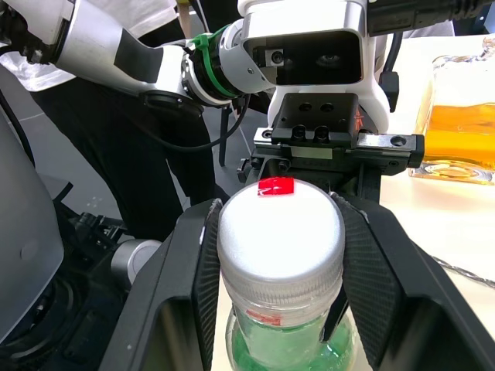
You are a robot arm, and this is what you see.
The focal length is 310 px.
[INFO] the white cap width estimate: 1.3 inches
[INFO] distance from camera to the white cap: 3.2 inches
